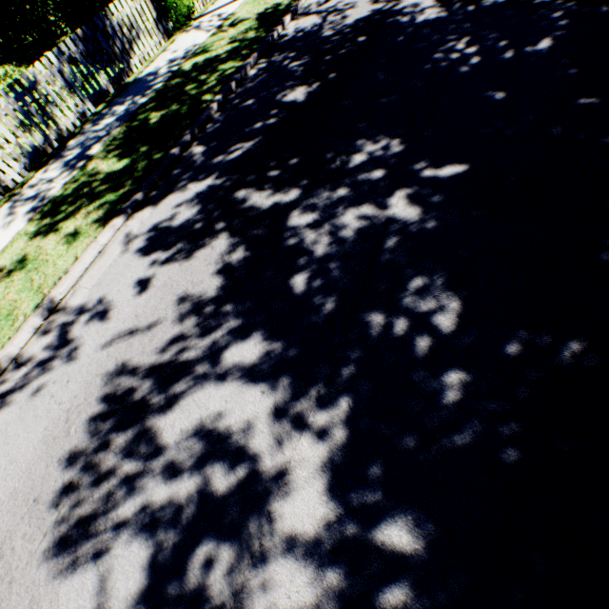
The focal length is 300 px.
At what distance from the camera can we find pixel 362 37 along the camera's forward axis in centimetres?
674

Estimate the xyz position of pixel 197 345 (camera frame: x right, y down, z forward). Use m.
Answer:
(-1.37, 0.53, 3.89)

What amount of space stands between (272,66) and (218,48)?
2.00m

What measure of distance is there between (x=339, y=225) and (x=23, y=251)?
5619 mm

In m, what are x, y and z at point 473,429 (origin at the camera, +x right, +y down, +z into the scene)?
(1.58, 1.17, 2.85)

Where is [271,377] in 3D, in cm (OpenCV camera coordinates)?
(-38, 83, 349)

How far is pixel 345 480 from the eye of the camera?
287 cm

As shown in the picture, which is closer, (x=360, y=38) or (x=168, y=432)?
(x=168, y=432)

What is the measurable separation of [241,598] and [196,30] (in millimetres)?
12226

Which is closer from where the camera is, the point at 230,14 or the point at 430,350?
the point at 430,350

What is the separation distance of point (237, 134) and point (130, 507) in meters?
6.14

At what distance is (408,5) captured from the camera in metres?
7.00

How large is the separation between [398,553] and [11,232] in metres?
7.93

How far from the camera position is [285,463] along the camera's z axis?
3039 millimetres

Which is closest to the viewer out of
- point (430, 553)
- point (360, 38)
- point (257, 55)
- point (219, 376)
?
point (430, 553)

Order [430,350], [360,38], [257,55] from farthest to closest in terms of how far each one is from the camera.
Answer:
[257,55], [360,38], [430,350]

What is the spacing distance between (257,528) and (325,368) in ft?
5.35

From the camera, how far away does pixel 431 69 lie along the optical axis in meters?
5.64

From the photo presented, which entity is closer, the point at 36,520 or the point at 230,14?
the point at 36,520

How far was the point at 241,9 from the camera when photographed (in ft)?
28.7

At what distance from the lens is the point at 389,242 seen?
4.03 m

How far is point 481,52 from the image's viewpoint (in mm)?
5574

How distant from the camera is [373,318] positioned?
3574 mm
